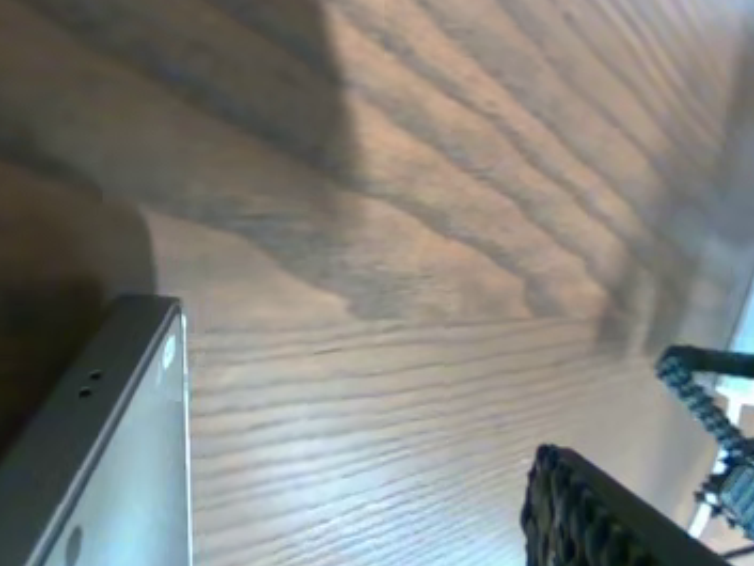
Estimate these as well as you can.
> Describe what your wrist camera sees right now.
The view is mostly a brown wooden surface, with shadows across it and a soft patch of light near the bottom. A flat grey object with a dark edge stands at the lower left. Dark, ridged parts that look like gripper fingers reach in from the lower right.
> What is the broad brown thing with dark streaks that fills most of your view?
It is a wooden surface, such as a tabletop.
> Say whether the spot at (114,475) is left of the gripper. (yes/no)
Yes
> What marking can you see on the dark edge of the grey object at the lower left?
There are two small dark holes or dots close together on it.
